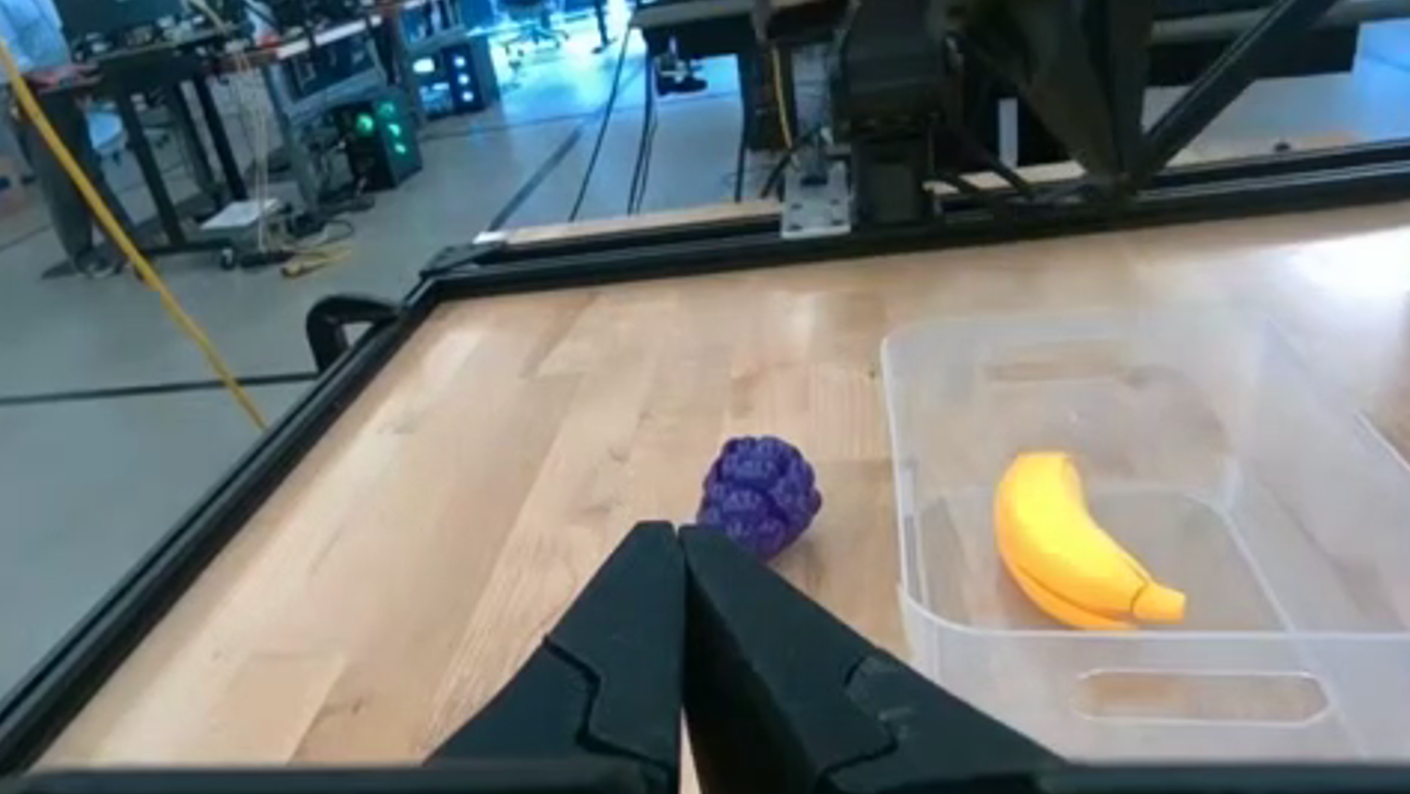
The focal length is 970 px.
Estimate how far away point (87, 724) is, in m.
0.388
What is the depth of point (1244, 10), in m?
0.845
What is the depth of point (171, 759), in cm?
36.2
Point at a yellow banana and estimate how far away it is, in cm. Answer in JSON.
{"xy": [1078, 545], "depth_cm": 32.6}
